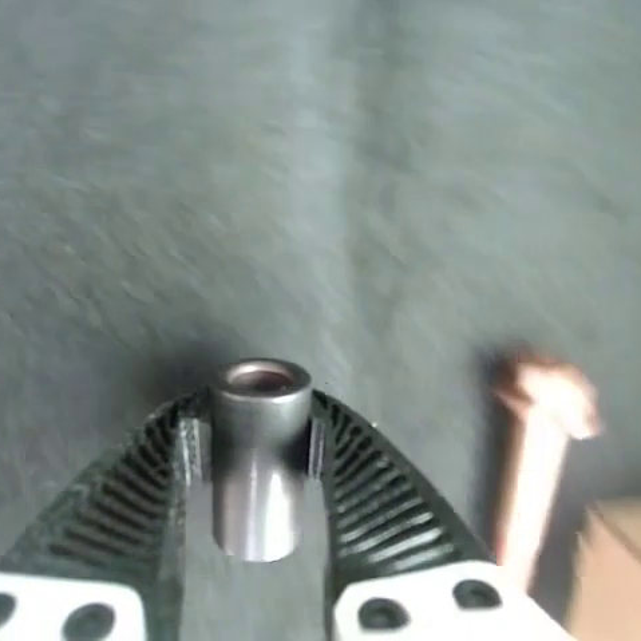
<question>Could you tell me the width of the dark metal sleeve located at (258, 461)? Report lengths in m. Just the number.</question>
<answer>0.019</answer>
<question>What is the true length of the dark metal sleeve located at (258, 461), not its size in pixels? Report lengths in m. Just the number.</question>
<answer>0.043</answer>
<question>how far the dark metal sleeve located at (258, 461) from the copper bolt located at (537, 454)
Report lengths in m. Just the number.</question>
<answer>0.097</answer>
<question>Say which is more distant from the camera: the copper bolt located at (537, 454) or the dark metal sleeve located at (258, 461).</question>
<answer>copper bolt</answer>
